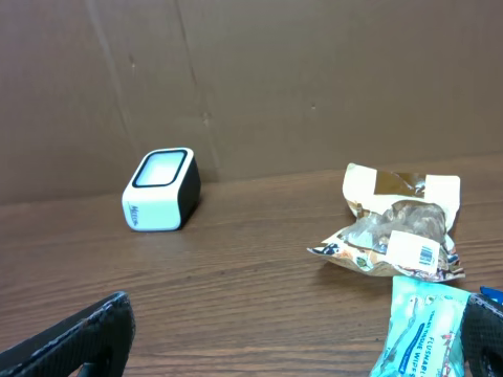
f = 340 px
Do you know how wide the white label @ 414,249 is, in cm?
4.8 centimetres
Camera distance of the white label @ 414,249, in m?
0.344 metres
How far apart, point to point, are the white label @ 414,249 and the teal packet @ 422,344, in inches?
4.5 inches
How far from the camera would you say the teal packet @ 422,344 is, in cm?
24.4 centimetres
